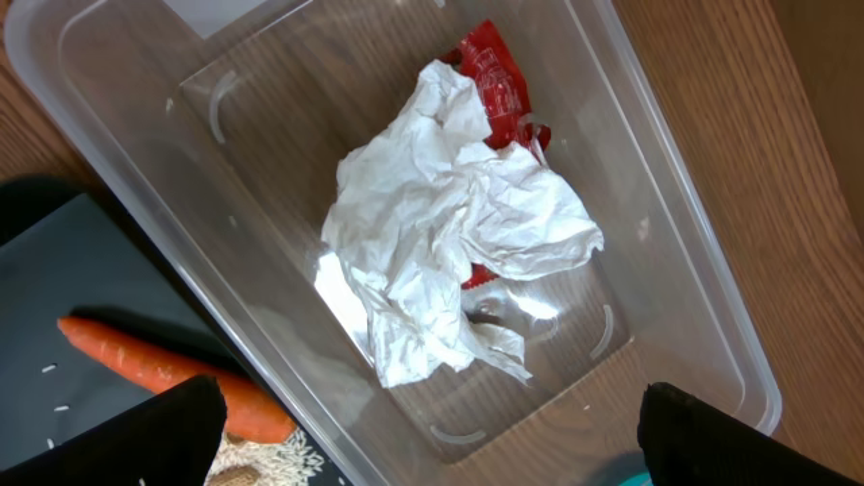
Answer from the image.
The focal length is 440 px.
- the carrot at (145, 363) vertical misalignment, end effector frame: down by 84 mm
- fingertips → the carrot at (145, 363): 203 mm
